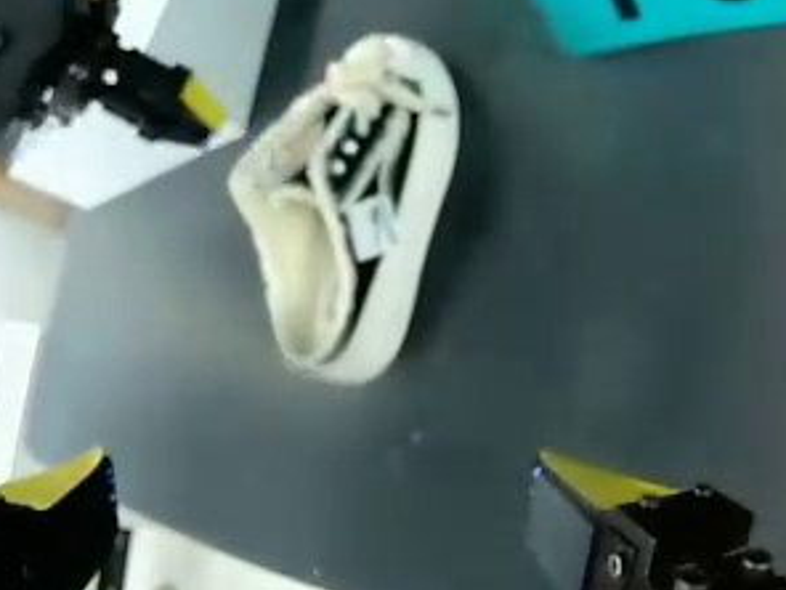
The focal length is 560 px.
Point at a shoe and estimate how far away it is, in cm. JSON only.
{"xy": [338, 200], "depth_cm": 32.1}
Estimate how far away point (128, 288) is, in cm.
63.5
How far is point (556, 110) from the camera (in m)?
0.337
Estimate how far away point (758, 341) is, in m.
0.213
